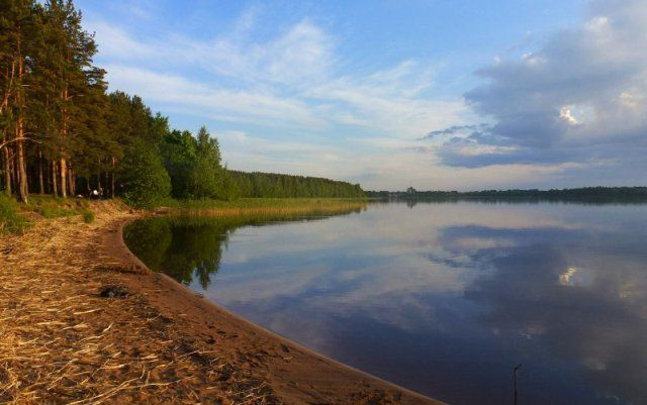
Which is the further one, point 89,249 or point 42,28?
point 42,28

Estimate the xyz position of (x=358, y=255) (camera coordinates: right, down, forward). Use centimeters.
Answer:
(207, 312, 2361)

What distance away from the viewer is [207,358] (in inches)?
263

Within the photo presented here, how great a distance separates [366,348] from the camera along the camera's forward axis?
9031 mm

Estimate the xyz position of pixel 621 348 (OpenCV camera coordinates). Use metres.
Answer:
(6.82, 3.36, 9.12)

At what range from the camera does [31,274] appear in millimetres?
11203

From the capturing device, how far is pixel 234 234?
34.8 metres

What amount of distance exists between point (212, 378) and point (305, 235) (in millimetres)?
29154

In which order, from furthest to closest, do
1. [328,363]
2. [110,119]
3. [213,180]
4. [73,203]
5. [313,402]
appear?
[213,180] > [110,119] > [73,203] > [328,363] > [313,402]

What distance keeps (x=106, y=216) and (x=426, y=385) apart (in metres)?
40.6

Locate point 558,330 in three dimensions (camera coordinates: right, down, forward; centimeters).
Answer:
(611, 334, 1035)

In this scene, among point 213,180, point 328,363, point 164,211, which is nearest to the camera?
point 328,363

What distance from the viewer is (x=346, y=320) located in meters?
11.2

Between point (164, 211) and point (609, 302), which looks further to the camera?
point (164, 211)

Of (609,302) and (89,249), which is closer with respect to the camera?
(609,302)

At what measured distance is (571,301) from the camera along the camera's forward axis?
1305 centimetres

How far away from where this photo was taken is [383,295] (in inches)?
550

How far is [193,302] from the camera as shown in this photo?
1104 cm

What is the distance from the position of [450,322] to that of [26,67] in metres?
34.0

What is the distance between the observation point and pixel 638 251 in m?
22.9

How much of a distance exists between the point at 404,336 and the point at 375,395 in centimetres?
392

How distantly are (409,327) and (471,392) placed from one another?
3460 mm

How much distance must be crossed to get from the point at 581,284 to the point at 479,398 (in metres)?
11.2
